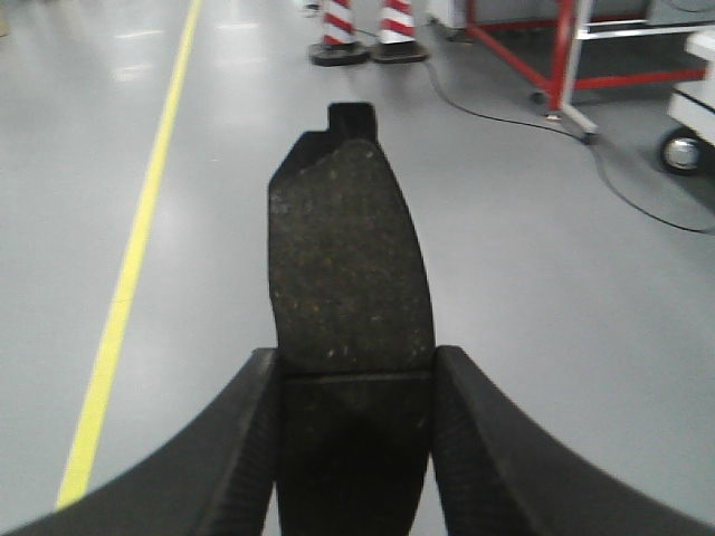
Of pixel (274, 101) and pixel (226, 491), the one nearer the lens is pixel (226, 491).
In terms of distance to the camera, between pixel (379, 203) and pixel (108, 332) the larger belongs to pixel (108, 332).
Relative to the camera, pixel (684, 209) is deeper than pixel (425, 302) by 1.95m.
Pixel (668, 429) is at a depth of 1.30m.
